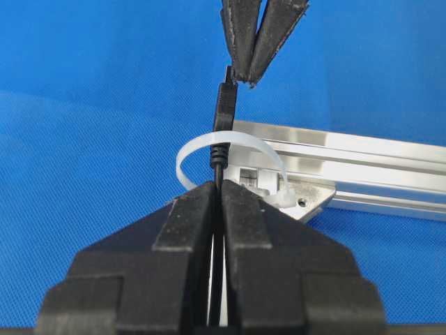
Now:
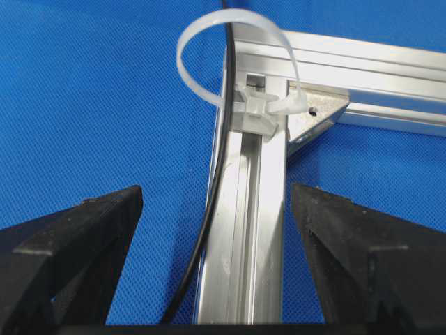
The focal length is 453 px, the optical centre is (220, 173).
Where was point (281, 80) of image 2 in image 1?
[272, 174]
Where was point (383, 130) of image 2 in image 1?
[368, 214]
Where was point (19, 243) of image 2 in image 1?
on the gripper
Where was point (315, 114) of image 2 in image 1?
[304, 205]
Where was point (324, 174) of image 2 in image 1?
hidden
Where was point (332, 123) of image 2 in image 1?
[321, 209]
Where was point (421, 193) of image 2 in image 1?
[406, 275]
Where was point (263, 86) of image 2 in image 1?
[255, 178]
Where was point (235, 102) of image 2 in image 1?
hidden
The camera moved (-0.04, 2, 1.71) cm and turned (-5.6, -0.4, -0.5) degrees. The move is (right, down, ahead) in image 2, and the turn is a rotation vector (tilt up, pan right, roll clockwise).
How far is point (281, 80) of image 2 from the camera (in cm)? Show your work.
In image 1: (272, 174)
Lens distortion: small
Without the rotation = (272, 174) rotated by (5.6, 0.4, 0.5) degrees = (276, 130)
Parallax in y = 130 - 80 = 50 px
Pixels from centre = 130 - 173 = -43 px
Depth = (focal length × move down - pixels from centre × move ahead) / parallax = (453 × 2 - (-43) × 1.71) / 50 = (906 - (-73.53)) / 50 = 979.53 / 50 = 19.6 cm
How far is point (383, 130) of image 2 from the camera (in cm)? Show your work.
In image 1: (368, 214)
Lens distortion: small
Without the rotation = (368, 214) rotated by (5.6, 0.4, 0.5) degrees = (371, 171)
Parallax in y = 171 - 130 = 41 px
Pixels from centre = 171 - 173 = -2 px
Depth = (focal length × move down - pixels from centre × move ahead) / parallax = (453 × 2 - (-2) × 1.71) / 41 = (906 - (-3.42)) / 41 = 909.42 / 41 = 22.2 cm
